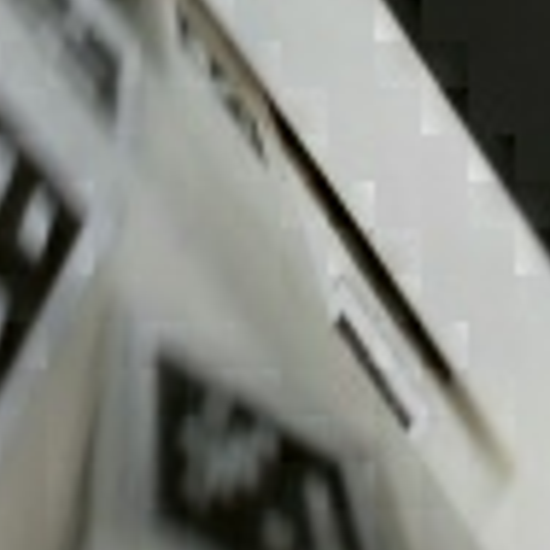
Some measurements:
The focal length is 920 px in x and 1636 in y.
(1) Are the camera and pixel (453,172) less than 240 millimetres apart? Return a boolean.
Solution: true
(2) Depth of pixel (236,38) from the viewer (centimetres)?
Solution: 16.3 centimetres
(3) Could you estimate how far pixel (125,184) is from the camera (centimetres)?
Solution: 9.4 centimetres
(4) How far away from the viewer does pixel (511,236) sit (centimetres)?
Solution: 18.1 centimetres
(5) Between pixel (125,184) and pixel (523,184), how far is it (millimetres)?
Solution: 134 millimetres
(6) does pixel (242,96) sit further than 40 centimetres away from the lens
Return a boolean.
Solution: false
